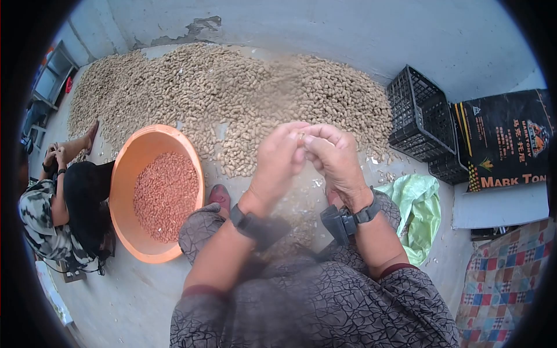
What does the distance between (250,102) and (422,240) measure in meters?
1.002

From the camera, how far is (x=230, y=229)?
0.777 feet

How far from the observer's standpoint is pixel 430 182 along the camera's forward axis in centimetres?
56.6

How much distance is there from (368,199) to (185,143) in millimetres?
569

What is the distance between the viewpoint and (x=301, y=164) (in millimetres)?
252

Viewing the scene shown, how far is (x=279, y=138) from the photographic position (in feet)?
0.838

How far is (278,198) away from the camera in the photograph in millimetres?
250

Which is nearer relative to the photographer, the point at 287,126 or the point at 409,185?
the point at 287,126

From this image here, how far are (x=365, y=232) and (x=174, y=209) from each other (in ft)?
2.215

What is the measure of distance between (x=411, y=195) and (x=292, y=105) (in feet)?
1.966

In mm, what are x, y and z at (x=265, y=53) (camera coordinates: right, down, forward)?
(-149, -771, 916)

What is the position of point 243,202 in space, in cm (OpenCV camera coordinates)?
(-6.5, 3.6, 24.0)

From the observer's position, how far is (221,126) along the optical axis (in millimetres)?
761

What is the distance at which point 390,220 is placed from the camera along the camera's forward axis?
12.67 inches

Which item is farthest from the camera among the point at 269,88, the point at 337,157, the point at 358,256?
the point at 269,88

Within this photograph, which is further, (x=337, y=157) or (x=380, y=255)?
(x=380, y=255)

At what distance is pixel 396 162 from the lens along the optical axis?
84.1cm

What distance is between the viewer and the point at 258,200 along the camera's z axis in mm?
238

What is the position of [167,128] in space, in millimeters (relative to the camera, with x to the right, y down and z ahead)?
(-449, -176, 524)

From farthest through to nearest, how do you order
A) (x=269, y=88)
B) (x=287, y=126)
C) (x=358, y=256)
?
(x=269, y=88) → (x=358, y=256) → (x=287, y=126)

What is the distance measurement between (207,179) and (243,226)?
1.792 feet

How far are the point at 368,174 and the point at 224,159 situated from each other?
678mm
